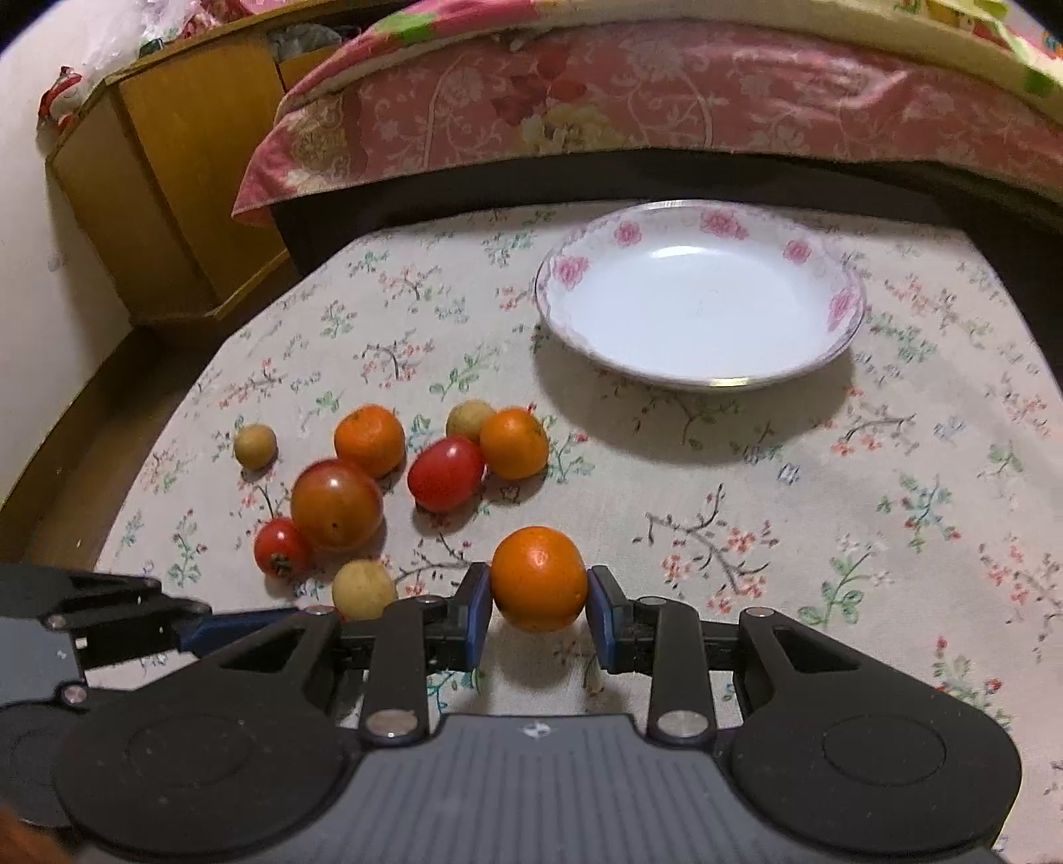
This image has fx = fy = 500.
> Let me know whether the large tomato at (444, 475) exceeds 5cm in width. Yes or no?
No.
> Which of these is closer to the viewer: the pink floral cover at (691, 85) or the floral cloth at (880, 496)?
It looks like the floral cloth is nearer.
